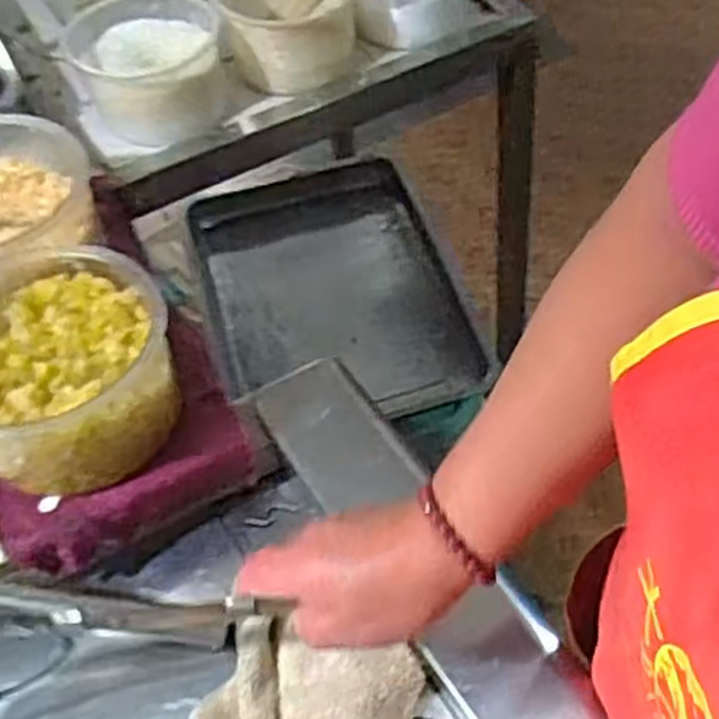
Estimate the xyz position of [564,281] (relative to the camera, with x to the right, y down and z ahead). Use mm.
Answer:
(97, -37, 422)

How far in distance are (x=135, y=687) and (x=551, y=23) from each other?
30.84 inches

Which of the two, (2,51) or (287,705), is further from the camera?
(2,51)

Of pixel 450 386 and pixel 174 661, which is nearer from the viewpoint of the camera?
pixel 174 661

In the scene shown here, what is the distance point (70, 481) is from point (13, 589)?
0.243ft

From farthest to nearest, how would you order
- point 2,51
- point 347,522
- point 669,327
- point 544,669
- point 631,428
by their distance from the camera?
point 2,51 → point 544,669 → point 347,522 → point 631,428 → point 669,327

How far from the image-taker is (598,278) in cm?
41.2

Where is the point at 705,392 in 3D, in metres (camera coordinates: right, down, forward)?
(0.101, 0.009, 0.253)

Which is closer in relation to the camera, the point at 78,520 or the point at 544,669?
the point at 544,669

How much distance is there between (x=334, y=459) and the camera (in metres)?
0.632

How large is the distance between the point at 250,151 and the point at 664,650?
0.710 meters

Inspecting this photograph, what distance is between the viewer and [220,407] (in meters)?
0.662

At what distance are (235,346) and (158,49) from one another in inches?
19.34

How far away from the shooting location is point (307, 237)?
1.450m

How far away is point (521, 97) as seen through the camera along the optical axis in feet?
3.445

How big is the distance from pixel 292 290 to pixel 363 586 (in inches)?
38.63

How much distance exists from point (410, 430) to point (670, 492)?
834 millimetres

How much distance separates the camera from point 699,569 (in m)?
0.270

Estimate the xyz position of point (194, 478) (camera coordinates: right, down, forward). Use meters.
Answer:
(-0.113, 0.084, 0.643)

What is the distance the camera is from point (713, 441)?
251 mm

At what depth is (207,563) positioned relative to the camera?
0.659m

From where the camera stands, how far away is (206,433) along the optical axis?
0.646 meters

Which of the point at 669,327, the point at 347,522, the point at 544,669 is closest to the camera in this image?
the point at 669,327
